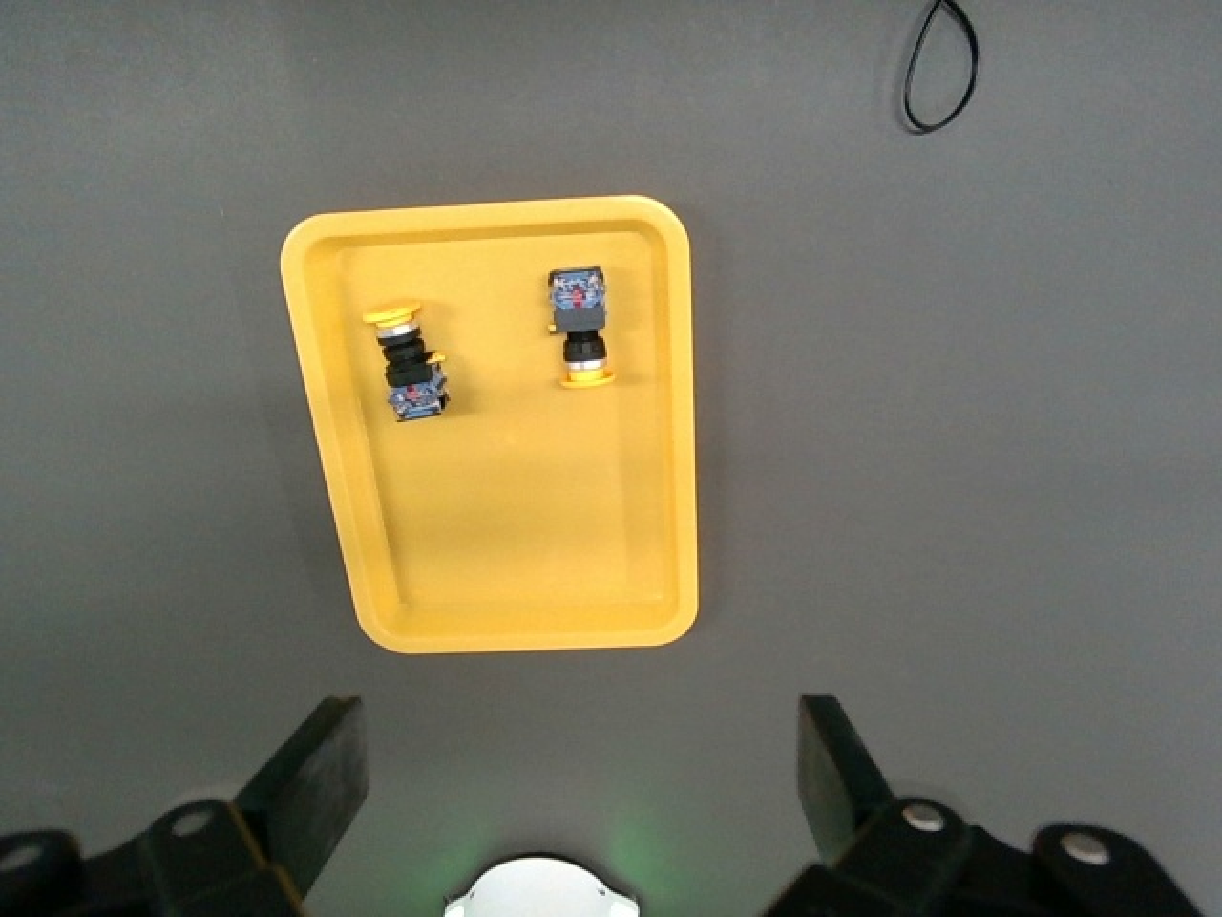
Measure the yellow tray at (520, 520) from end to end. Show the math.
Physical size ≈ 33.4 cm
Edges: (482, 205), (505, 648)
Size in the image = √((505 − 482)² + (648 − 205)²) = 444 px
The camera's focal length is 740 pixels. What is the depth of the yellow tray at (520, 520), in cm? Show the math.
Distance from the camera = focal length × physical size ÷ size in the image = 740 × 33.4 ÷ 444 = 55.7 cm
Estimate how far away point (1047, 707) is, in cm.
62.7
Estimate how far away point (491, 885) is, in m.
0.68
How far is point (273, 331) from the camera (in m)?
0.53
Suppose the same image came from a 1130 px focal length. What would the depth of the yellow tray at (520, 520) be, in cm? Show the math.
Distance from the camera = focal length × physical size ÷ size in the image = 1130 × 33.4 ÷ 444 = 85.0 cm
